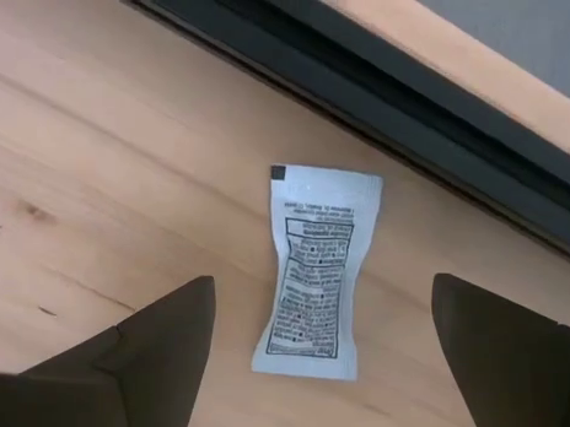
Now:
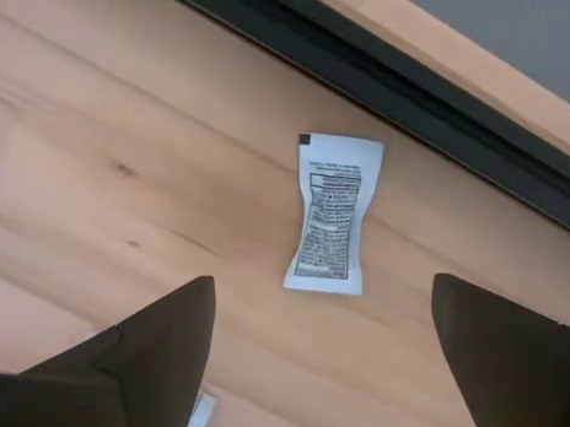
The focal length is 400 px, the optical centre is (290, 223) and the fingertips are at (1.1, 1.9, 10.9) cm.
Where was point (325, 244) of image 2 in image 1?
[306, 312]
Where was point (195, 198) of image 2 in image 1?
[133, 250]
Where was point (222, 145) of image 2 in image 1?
[173, 182]
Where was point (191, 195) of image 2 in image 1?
[126, 246]
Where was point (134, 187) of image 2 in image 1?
[49, 235]
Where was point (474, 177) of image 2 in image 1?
[501, 221]
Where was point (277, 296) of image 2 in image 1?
[243, 382]
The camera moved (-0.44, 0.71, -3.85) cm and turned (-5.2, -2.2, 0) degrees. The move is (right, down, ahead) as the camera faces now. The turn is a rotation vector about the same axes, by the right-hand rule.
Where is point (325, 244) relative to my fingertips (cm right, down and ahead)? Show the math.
Same point in image 1: (306, 312)
Lens distortion: small
Without the rotation = (306, 312) rotated by (5.2, 2.2, 0) degrees = (321, 275)
Disparity in y = 275 - 244 = 31 px
Pixels from centre = 275 - 223 = 52 px
Depth = (focal length × move down - pixels from centre × move ahead) / disparity = (400 × 0.71 - 52 × (-3.85)) / 31 = (284 - (-200.2)) / 31 = 484.2 / 31 = 15.6 cm
Right of the camera = (x - centre x) × depth / focal length = (325 - 290) × 15.6 / 400 = 1.4 cm
Down from the camera = (y - centre y) × depth / focal length = (244 - 223) × 15.6 / 400 = 0.8 cm
From the fingertips = (right, down, depth) - fingertips = (1.4, 0.8, 15.6) - (1.1, 1.9, 10.9) = (0.3, -1.1, 4.7) cm
Would the fingertips close on that exact spot? no
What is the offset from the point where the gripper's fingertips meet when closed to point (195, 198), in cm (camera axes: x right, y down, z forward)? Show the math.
Same point in image 1: (133, 250)
Lens distortion: small
Without the rotation = (133, 250) rotated by (5.2, 2.2, 0) degrees = (151, 214)
Disparity in x = 151 - 195 = -44 px
Pixels from centre = 151 - 290 = -139 px
Depth = (focal length × move right - pixels from centre × move ahead) / disparity = (400 × (-0.44) - (-139) × (-3.85)) / (-44) = (-176 - 535.15) / (-44) = -711.15 / (-44) = 16.2 cm
Right of the camera = (x - centre x) × depth / focal length = (195 - 290) × 16.2 / 400 = -3.8 cm
Down from the camera = (y - centre y) × depth / focal length = (198 - 223) × 16.2 / 400 = -1.0 cm
From the fingertips = (right, down, depth) - fingertips = (-3.8, -1.0, 16.2) - (1.1, 1.9, 10.9) = (-4.9, -2.9, 5.3) cm
Would the fingertips close on that exact spot? no
